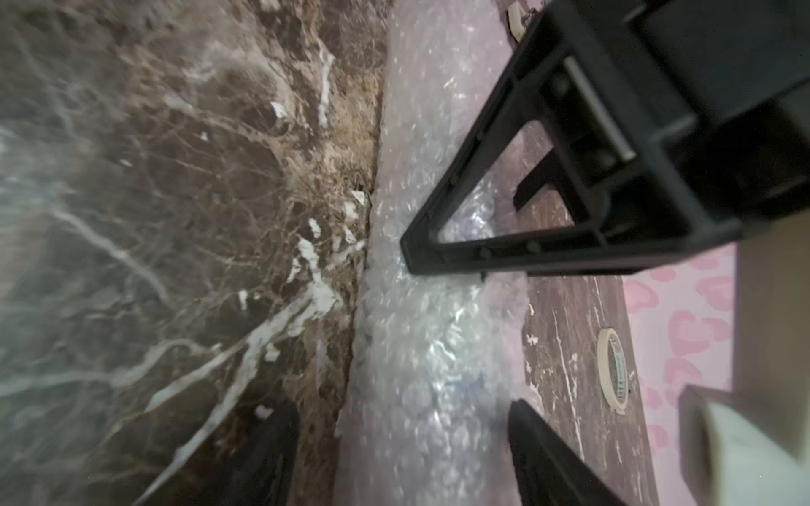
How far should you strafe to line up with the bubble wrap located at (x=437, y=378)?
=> Right 0.011 m
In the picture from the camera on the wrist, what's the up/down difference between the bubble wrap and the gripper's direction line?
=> Up 0.012 m
